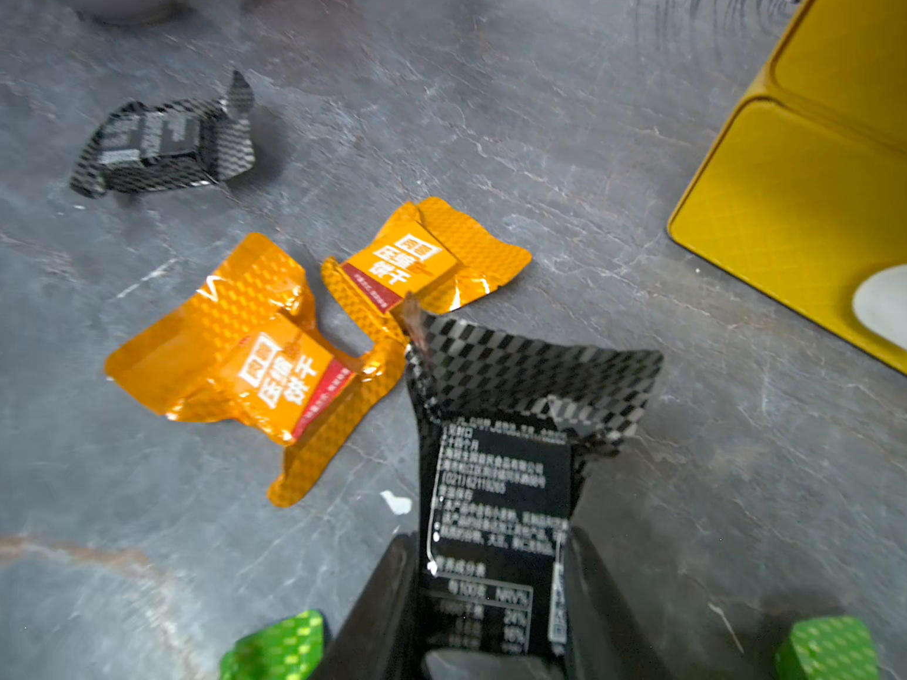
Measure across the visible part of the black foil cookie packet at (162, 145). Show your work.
Actual span ≈ 4.1 cm
Edges: (152, 107), (175, 188)
Span in the image = √((175 - 152)² + (188 - 107)²) = 84 px
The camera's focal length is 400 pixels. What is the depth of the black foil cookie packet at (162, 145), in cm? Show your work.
Depth = focal length × actual span / span in the image = 400 × 4.1 / 84 = 19.5 cm
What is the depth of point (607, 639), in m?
0.06
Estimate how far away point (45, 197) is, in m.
0.19
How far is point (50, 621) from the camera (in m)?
0.12
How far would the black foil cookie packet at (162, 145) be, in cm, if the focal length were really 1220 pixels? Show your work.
Depth = focal length × actual span / span in the image = 1220 × 4.1 / 84 = 59.5 cm
